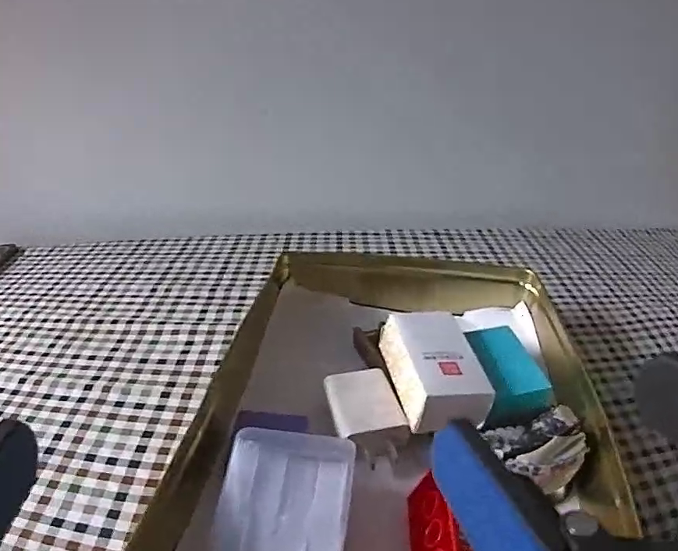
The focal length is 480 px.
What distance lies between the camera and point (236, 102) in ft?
1.598

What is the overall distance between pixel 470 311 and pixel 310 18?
0.335 meters

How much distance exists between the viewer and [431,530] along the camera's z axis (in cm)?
18.0

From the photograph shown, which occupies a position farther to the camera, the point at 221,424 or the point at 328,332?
the point at 328,332

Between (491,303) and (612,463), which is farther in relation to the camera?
(491,303)

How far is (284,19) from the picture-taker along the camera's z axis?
45.3 centimetres

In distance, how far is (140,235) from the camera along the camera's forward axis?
0.542 m

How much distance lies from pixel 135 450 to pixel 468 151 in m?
0.465

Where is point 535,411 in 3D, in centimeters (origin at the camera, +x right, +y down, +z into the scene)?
(11.2, 7.3, 24.2)

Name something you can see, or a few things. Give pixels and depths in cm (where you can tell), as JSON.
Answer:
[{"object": "teal box", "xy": [512, 375], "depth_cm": 25.5}, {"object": "red brick", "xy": [434, 527], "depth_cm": 17.8}, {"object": "gold metal tray", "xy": [411, 271], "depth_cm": 35.7}, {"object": "clear plastic case", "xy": [286, 519]}, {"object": "white plug", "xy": [364, 402], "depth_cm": 25.0}, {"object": "white box", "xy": [438, 371], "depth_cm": 24.1}]

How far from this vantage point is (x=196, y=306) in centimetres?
38.8

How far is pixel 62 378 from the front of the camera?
11.42 inches

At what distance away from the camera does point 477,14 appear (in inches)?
18.24

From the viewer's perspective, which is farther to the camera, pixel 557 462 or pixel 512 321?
pixel 512 321

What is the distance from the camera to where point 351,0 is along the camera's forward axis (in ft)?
1.473

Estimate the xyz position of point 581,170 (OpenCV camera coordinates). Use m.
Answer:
(0.319, -0.132, 0.550)

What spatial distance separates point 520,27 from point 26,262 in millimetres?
635

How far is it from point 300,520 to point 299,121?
42.7 cm
